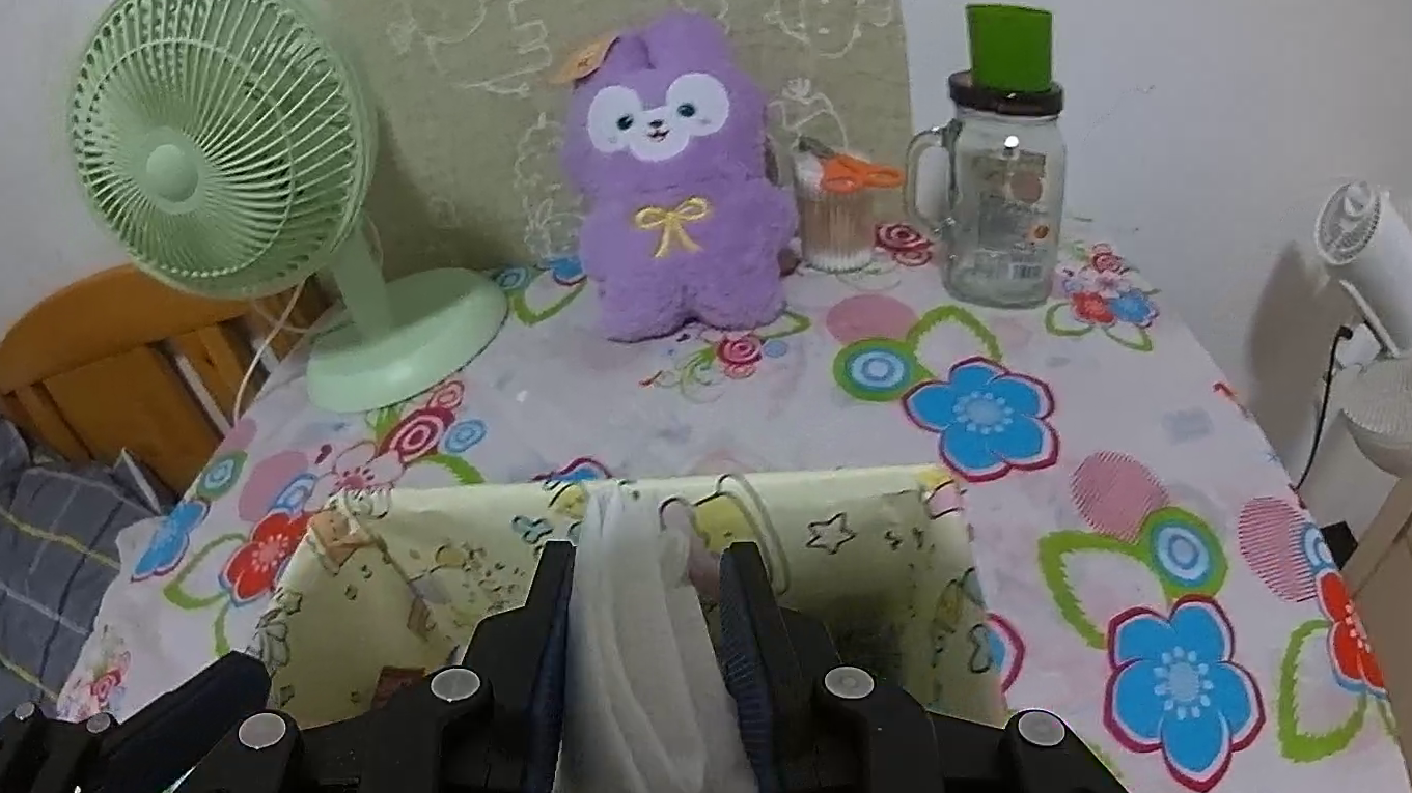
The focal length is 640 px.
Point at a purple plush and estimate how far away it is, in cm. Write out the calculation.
Location: (685, 231)
Edges: (583, 193), (765, 160)
Span in pixels = sqrt((765 - 583)^2 + (193 - 160)^2) = 185 px
Actual span: about 11.6 cm
Depth = focal length * actual span / span in pixels = 640 * 11.6 / 185 = 40.1 cm
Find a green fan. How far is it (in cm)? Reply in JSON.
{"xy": [224, 123], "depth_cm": 25.0}
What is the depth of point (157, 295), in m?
0.563
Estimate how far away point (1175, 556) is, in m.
0.202
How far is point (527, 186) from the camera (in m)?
0.500
